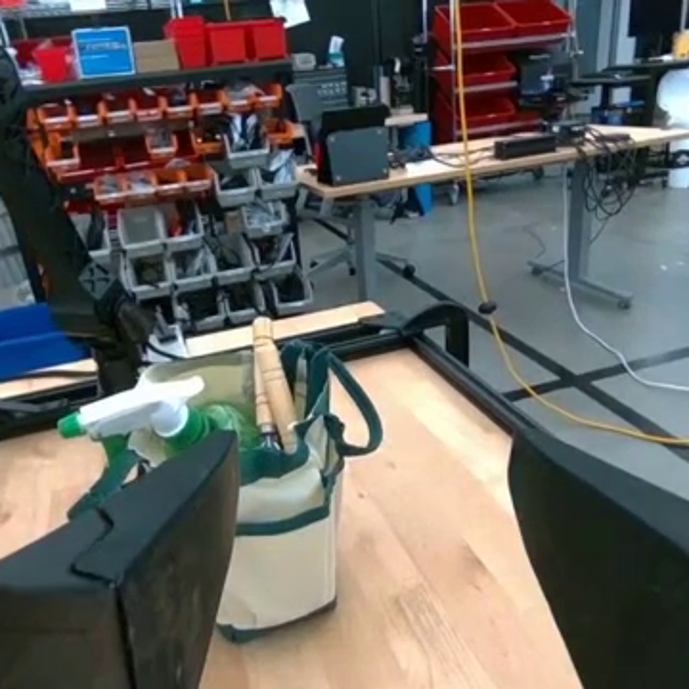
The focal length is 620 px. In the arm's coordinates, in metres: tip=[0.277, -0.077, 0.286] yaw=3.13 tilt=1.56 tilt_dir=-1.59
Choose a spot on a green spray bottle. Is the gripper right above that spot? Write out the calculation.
Green spray bottle: pixel (146, 414)
Where the gripper would land: below the picture
Gap right in the picture ≈ -0.131 m
Gap up in the picture ≈ 0.264 m
Picture right, in the arm's axes = (cos(yaw), sin(yaw)) = (cos(3.13), sin(3.13)) = (-1.000, 0.012)
Picture up, in the arm's axes = (-sin(yaw), cos(yaw)) = (-0.012, -1.000)
Move = gap right · picture right + gap up · picture up = -0.131 · (-1.000, 0.012) + 0.264 · (-0.012, -1.000) = (0.128, -0.266) m
Goal = tip + move = (0.277, -0.077) + (0.128, -0.266) = (0.405, -0.343) m
Distance to move = √(0.128² + (-0.266)²) = 0.295 m
Lined up (within 0.02 m)? 0.295 ≥ 0.02, so no
